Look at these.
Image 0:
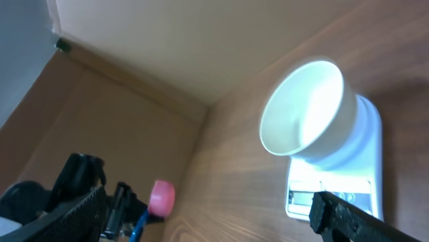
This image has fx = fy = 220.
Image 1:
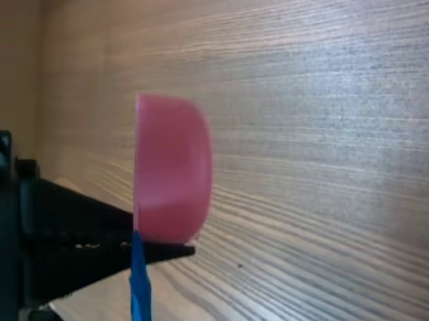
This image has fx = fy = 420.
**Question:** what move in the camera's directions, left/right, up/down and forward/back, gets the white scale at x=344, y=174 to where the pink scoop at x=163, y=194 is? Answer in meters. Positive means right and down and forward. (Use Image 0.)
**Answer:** -0.283, 0.061, 0.095

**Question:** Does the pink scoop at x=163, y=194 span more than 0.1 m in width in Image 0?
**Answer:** Nope.

